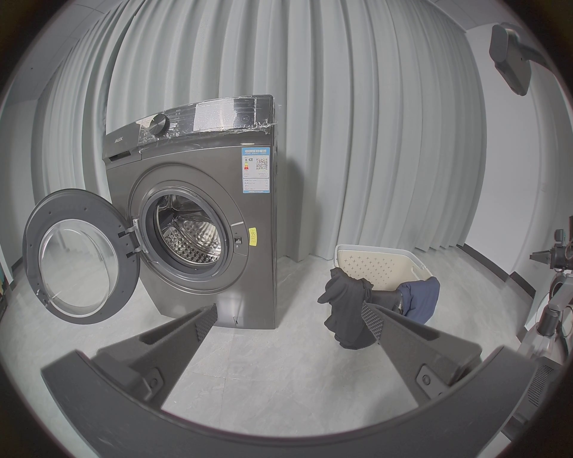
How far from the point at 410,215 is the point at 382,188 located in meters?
0.440

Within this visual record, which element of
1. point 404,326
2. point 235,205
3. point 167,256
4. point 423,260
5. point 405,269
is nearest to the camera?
point 404,326

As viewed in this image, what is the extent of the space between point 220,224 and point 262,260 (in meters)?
0.161

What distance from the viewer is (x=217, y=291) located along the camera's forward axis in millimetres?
506

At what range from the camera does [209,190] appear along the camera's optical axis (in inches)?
14.76

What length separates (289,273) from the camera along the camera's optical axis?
100.3 centimetres

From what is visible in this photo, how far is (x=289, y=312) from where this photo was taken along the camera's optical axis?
0.722 metres

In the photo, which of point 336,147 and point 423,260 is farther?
point 423,260

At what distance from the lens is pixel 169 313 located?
1.895 feet

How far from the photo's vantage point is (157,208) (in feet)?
1.498

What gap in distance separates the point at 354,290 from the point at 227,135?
0.531 meters

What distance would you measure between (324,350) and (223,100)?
898mm

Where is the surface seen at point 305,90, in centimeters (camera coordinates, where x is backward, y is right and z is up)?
(-67.5, 10.5, 75.9)

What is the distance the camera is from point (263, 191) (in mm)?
373

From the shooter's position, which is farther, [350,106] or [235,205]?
[350,106]

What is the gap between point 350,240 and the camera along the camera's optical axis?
1.087 metres

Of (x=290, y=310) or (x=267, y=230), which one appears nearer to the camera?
(x=267, y=230)

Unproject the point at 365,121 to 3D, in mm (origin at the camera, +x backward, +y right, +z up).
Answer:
(-769, 481, 659)

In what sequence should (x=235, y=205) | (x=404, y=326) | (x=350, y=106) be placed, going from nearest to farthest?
(x=404, y=326) < (x=235, y=205) < (x=350, y=106)

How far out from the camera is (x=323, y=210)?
1.029m

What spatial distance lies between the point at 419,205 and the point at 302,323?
49.77 inches

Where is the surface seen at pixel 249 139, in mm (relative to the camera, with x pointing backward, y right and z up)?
(-321, -85, 204)

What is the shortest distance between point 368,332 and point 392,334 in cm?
53.5
